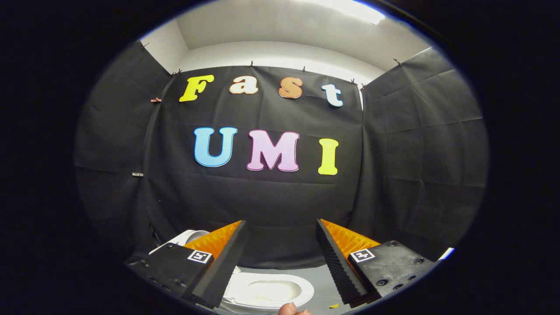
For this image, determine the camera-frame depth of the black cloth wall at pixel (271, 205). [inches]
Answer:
approx. 35.6 in
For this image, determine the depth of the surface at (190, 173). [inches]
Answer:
approx. 32.6 in
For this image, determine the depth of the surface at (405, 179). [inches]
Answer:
approx. 26.3 in
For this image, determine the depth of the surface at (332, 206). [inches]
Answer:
approx. 39.5 in
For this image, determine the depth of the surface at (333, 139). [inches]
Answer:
approx. 41.1 in
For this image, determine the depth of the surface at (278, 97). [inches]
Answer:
approx. 39.7 in
